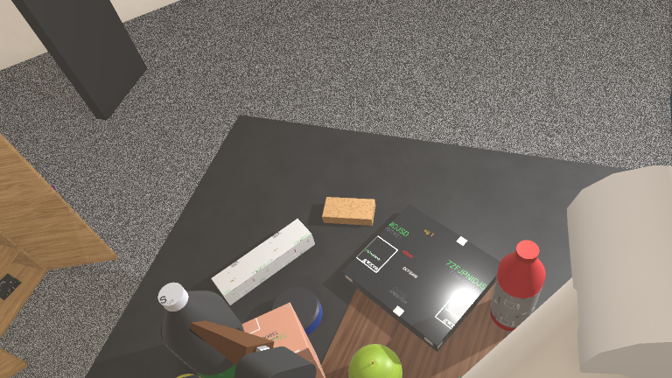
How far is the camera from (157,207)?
2.305m

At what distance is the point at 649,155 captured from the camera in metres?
2.080

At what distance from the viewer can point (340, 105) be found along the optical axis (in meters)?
2.529

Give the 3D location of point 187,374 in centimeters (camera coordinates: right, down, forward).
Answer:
(-23.2, 29.1, 82.4)

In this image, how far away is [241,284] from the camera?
930mm

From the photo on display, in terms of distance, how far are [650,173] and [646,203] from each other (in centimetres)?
1.8

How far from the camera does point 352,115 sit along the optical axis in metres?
2.474

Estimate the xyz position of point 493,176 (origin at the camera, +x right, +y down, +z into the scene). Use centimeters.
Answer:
(31.5, -2.5, 103.3)

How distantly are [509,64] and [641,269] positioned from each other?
2492mm

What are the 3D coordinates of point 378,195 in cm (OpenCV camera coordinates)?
(8.5, 1.3, 104.7)

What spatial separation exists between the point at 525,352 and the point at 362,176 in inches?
32.46

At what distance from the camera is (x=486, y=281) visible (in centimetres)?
86.8

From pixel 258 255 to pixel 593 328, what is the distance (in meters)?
0.769

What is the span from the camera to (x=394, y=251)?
36.64 inches

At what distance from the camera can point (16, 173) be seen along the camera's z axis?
172.9 centimetres

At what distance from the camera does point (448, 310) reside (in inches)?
33.36
